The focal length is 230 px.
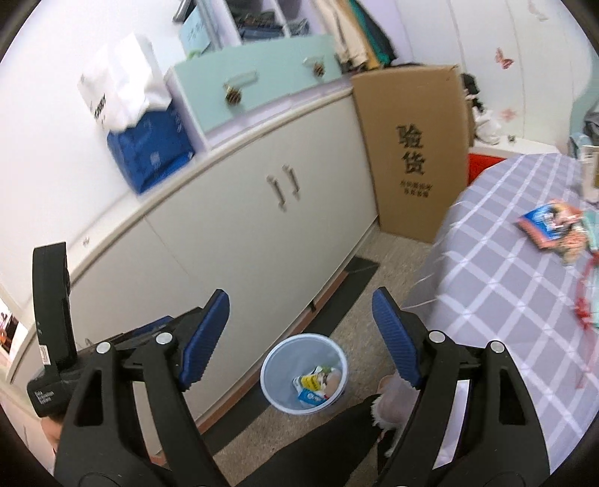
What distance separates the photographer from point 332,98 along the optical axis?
786mm

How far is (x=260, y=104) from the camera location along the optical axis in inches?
26.84

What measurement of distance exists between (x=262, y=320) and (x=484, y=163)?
1301 millimetres

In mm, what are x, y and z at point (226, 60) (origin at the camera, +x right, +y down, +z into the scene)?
(-232, -528, 546)

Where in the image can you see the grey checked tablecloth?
(498,285)

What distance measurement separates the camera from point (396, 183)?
994 millimetres

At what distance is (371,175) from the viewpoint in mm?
1093

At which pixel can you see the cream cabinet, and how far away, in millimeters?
(240,240), 637 millimeters

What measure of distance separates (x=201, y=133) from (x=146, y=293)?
465 mm

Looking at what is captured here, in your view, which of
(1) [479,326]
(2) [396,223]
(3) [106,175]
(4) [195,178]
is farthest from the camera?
(2) [396,223]

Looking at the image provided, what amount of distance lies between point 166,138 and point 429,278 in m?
0.707

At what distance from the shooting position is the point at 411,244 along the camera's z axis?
1099 millimetres

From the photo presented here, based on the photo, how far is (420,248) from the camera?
1.059 m

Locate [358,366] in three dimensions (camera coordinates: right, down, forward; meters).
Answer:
(0.213, 0.505, 0.730)

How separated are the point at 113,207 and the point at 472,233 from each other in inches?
38.42

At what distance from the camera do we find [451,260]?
0.550ft

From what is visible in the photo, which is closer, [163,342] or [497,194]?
[163,342]

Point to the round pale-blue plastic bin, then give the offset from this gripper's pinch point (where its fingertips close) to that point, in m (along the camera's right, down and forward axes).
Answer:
(279, 369), offset (-0.070, 0.404, 0.507)

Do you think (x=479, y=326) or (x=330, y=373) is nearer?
(x=479, y=326)

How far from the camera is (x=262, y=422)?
0.643 m
